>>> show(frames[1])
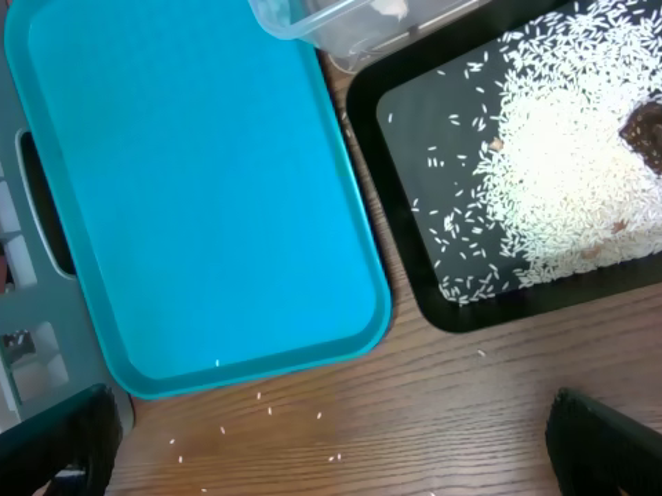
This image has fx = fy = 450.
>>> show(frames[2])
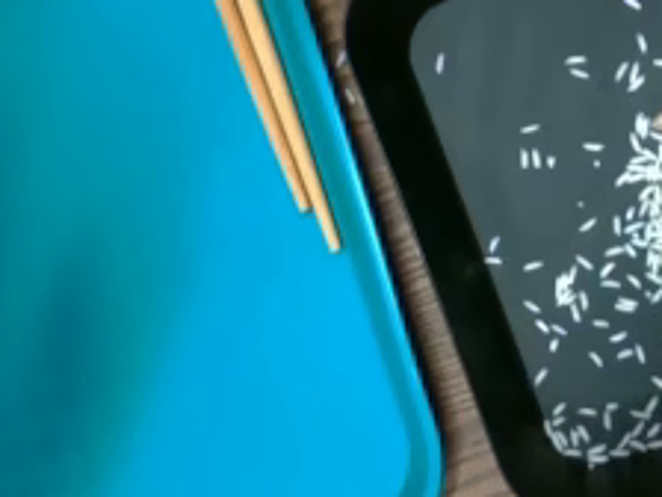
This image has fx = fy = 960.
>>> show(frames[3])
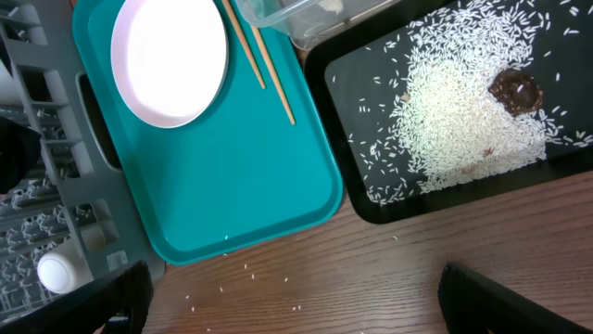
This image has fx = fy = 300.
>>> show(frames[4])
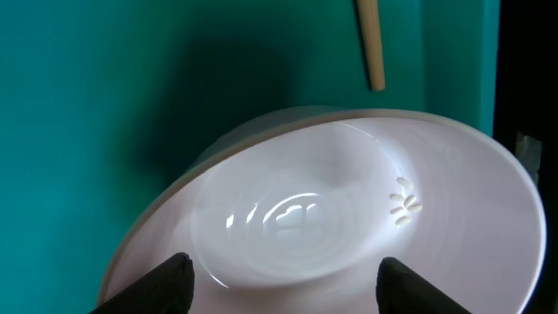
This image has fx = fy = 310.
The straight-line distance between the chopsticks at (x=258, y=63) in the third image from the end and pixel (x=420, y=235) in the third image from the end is 86 mm.
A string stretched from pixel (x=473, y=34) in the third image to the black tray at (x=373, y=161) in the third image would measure 149 mm.
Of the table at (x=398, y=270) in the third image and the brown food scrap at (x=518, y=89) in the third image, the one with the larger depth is the table.
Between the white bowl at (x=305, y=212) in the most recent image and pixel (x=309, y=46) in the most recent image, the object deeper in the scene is the white bowl at (x=305, y=212) in the most recent image.
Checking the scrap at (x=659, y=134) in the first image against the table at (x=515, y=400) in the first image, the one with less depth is the scrap.
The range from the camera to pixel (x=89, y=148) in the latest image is 101 mm.
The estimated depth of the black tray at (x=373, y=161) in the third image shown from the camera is 323 mm.
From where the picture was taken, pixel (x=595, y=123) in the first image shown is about 279 mm away.
